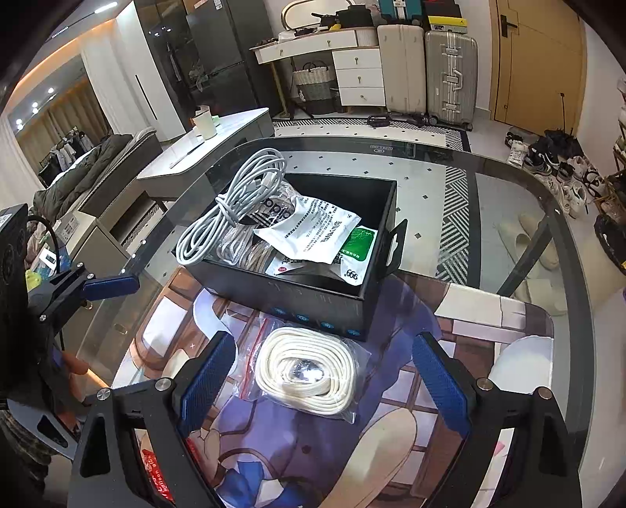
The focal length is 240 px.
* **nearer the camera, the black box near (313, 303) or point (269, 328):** the black box near (313, 303)
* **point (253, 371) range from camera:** 18.6 centimetres
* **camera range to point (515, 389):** 13.3 centimetres
